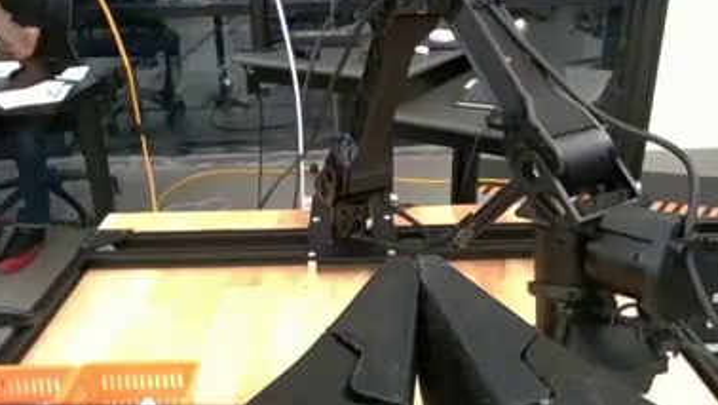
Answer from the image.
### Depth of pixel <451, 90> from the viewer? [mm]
approximately 1313mm

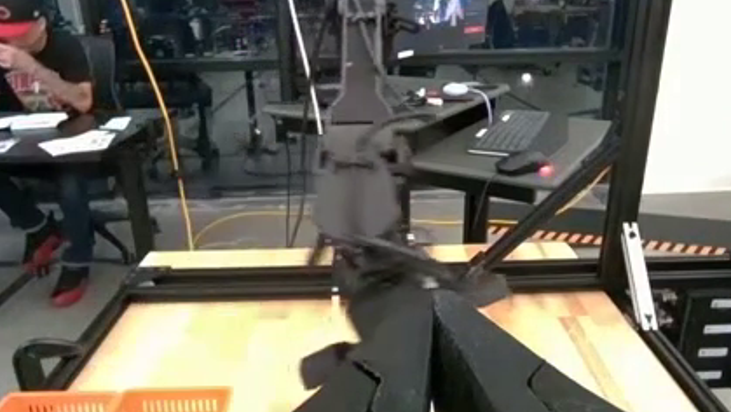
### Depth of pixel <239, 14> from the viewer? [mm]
approximately 3314mm

